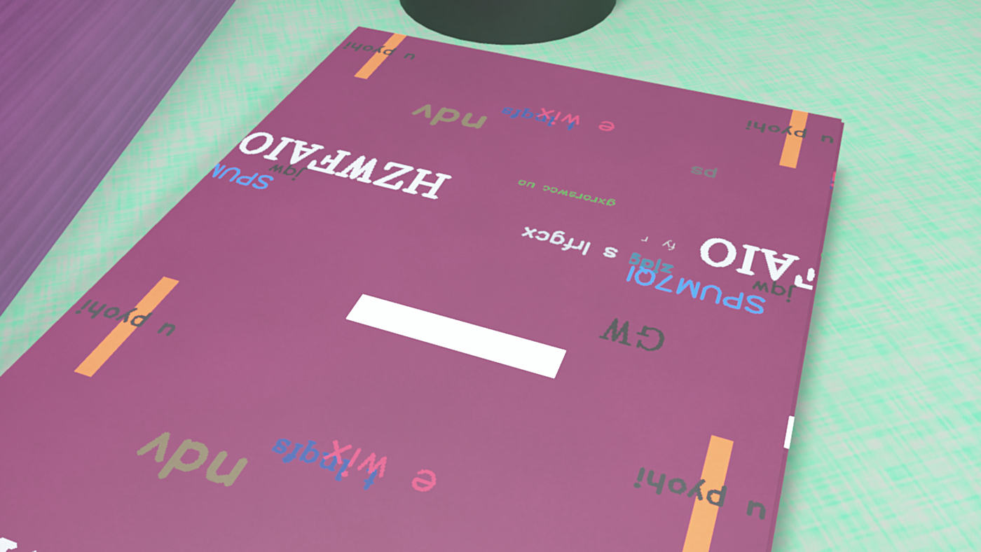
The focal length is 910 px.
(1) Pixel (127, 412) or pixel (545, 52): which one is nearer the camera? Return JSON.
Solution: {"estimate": "pixel (127, 412)"}
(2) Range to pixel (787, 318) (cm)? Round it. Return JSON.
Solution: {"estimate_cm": 20}
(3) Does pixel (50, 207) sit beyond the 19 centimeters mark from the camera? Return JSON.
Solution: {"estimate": true}
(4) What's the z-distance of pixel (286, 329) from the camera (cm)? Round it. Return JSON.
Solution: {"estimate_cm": 20}
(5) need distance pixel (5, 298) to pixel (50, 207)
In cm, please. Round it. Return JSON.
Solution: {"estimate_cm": 3}
